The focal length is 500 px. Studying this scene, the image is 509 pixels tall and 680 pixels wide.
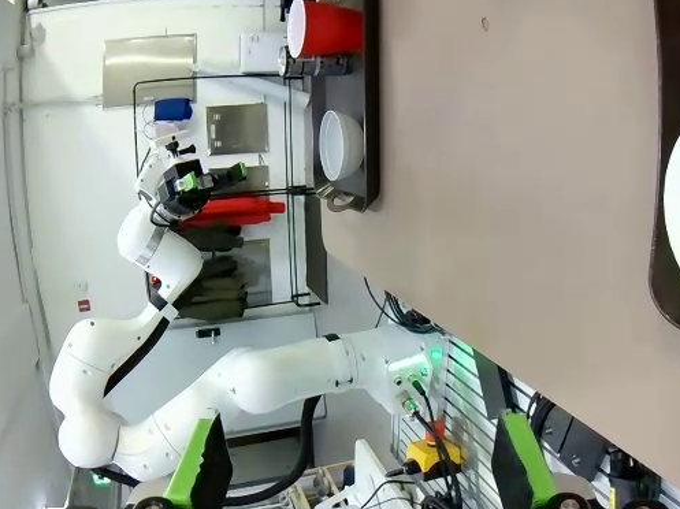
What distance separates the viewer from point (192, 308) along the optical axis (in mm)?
4327

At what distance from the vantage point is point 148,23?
3.658 m

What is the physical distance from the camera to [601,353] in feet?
1.163

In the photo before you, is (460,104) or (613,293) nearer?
(613,293)

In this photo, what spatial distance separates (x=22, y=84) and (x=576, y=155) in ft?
14.459

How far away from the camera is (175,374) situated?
14.574 feet

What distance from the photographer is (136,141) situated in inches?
151.18

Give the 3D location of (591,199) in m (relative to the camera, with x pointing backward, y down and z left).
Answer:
(-0.356, -0.046, -0.197)

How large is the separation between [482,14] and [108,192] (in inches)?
156.77

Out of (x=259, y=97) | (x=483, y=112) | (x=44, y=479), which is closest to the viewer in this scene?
(x=483, y=112)

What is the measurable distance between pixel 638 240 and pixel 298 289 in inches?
178.51

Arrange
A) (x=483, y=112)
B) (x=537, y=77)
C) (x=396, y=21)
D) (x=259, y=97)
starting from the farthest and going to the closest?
(x=259, y=97) → (x=396, y=21) → (x=483, y=112) → (x=537, y=77)

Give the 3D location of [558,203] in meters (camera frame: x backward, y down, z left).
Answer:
(-0.394, -0.046, -0.186)

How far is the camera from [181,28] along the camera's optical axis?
3751 mm

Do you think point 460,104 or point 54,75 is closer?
point 460,104

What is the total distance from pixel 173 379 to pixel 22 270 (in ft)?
5.775

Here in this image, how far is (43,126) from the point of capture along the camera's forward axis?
3554 mm

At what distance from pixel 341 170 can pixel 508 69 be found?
363 millimetres

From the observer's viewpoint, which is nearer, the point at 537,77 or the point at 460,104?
the point at 537,77

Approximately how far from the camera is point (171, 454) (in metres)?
0.782

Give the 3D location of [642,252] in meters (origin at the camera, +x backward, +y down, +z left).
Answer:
(-0.310, -0.005, -0.216)

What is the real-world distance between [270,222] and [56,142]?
2075mm

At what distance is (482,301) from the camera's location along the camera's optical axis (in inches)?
20.47
